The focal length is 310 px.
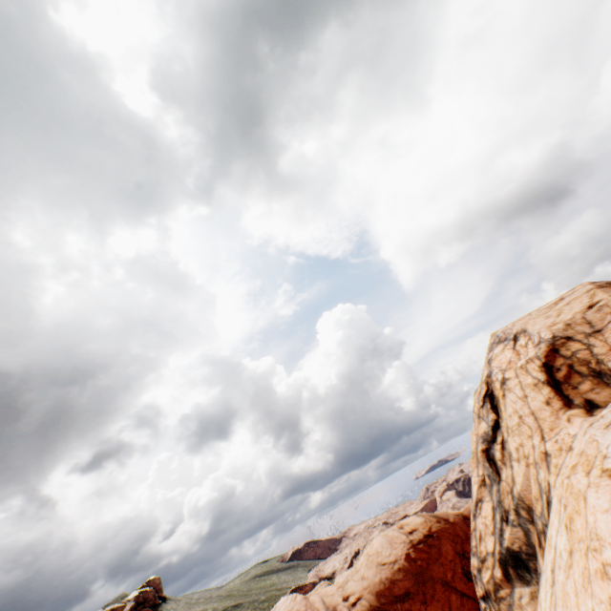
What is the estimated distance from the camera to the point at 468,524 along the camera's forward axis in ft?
64.1

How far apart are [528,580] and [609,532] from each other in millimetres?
7293

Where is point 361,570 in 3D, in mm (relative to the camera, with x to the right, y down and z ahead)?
(3408, 16165, 18641)

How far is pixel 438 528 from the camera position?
61.3 ft

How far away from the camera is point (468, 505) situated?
21188 millimetres

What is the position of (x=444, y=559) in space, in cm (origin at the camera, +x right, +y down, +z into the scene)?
(782, 1433, 1720)

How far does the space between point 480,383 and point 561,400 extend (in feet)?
16.6

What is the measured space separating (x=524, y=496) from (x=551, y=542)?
2031 mm

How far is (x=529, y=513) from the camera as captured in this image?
11.0 m

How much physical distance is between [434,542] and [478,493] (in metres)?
6.29

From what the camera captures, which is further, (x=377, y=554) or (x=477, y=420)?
(x=377, y=554)

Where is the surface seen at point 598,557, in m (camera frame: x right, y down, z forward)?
(6.02, 5.18, 6.29)

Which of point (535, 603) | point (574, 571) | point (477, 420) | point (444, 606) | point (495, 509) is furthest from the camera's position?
point (444, 606)

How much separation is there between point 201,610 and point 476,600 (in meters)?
97.0

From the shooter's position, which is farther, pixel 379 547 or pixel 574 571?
pixel 379 547

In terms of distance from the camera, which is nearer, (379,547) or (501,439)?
(501,439)

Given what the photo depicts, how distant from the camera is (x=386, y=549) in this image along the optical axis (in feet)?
61.6

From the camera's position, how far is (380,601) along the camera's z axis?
638 inches

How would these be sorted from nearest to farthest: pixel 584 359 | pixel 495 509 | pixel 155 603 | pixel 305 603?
1. pixel 584 359
2. pixel 495 509
3. pixel 305 603
4. pixel 155 603

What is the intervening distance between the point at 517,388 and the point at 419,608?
1336 centimetres

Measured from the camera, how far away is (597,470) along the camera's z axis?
7.29m

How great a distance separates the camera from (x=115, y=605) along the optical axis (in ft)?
247

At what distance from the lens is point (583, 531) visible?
282 inches
